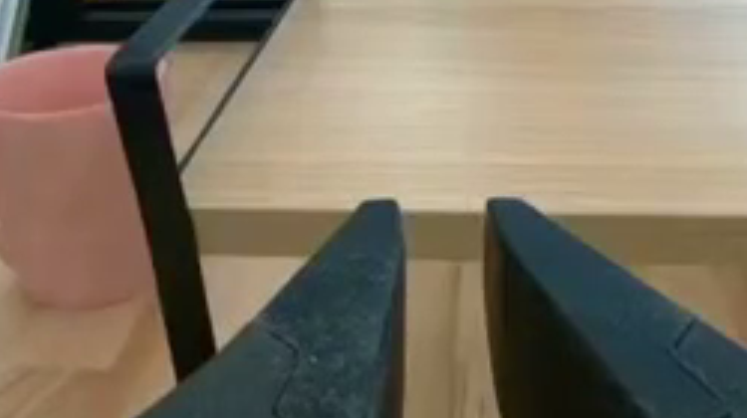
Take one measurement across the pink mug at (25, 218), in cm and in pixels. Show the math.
True span ≈ 11.1 cm
Edges: (1, 68), (39, 303)
Span in the image = √((39 − 1)² + (303 − 68)²) = 238 px
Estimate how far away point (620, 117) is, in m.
0.247
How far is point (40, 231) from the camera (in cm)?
41.5
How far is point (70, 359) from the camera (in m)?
0.388
